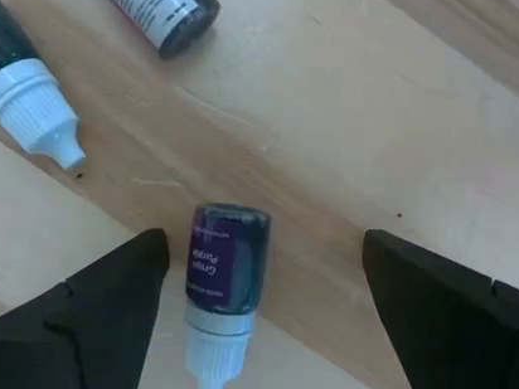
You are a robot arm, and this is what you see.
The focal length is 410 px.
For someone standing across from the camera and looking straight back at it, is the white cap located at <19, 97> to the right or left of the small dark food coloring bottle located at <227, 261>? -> right
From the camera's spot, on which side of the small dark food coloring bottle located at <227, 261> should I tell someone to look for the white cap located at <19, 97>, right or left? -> left
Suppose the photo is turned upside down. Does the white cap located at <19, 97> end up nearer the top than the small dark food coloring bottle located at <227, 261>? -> no
